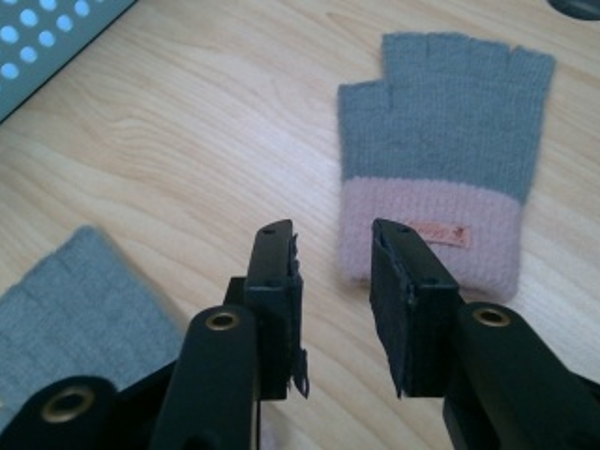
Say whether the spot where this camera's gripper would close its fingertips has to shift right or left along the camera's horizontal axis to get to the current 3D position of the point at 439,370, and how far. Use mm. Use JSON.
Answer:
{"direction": "right", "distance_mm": 17}

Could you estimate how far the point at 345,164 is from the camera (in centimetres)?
21.3

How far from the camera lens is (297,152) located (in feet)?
0.752

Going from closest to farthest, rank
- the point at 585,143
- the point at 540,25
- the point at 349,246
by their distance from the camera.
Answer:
the point at 349,246 → the point at 585,143 → the point at 540,25

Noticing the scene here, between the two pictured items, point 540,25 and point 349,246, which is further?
point 540,25

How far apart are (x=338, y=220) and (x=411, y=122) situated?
2.57 inches

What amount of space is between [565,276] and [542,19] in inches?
6.34

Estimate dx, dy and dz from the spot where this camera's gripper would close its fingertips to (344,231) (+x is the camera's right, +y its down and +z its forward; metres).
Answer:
(0.012, -0.003, 0.078)

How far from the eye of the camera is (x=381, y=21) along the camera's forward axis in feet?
0.851

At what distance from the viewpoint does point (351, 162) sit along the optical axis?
8.30 inches

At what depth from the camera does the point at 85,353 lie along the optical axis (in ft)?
0.627

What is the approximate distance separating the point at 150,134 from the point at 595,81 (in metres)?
0.256

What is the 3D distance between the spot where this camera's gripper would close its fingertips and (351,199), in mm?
88

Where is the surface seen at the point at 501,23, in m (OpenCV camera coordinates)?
(0.124, -0.124, 0.248)

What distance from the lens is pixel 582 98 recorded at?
0.222 meters

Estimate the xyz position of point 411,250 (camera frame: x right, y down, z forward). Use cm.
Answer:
(2.3, 0.5, 8.5)

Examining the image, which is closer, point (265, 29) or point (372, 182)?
point (372, 182)

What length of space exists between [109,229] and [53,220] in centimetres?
3.6

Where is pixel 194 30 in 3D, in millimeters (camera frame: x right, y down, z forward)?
(-72, -131, 274)

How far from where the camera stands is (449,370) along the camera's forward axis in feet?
0.246

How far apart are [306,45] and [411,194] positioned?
0.420ft

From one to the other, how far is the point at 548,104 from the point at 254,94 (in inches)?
6.58

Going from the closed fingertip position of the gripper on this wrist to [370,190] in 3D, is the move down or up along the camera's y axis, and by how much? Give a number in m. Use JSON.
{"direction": "up", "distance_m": 0.023}

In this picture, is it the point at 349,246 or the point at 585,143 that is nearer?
the point at 349,246

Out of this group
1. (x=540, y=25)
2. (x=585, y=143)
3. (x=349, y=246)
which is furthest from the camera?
(x=540, y=25)

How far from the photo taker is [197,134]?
9.50 inches

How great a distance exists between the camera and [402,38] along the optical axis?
0.241 m
